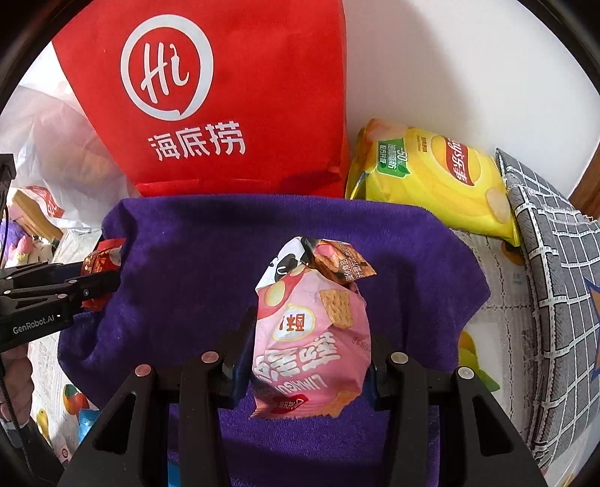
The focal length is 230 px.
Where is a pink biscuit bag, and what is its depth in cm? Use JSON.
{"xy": [313, 337], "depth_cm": 7.1}
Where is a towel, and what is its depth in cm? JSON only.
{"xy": [197, 256], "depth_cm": 19.5}
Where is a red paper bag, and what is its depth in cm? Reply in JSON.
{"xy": [207, 95], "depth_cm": 10.9}
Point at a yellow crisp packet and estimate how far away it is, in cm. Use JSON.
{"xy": [403, 165], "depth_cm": 17.0}
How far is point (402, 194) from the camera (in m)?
0.167
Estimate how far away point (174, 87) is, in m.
0.103
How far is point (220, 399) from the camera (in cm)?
6.2
